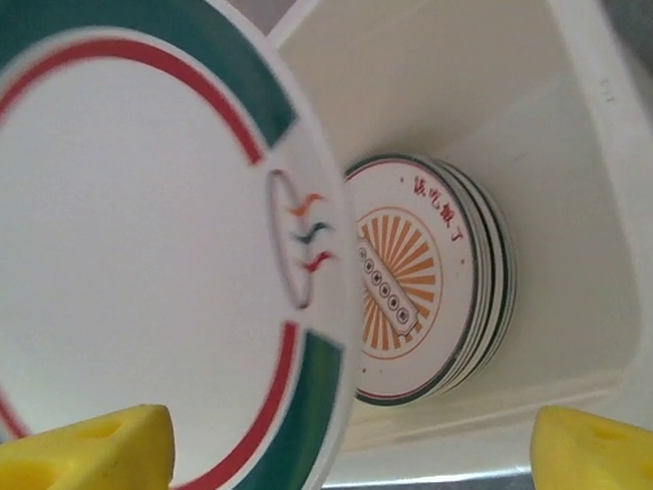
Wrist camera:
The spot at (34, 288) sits 173 millimeters from the camera.
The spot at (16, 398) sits 177 millimeters from the camera.
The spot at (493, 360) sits 346 millimeters from the camera.
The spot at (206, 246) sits 142 millimeters from the camera.
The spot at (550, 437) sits 84 millimeters from the camera.
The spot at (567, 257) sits 314 millimeters from the camera.
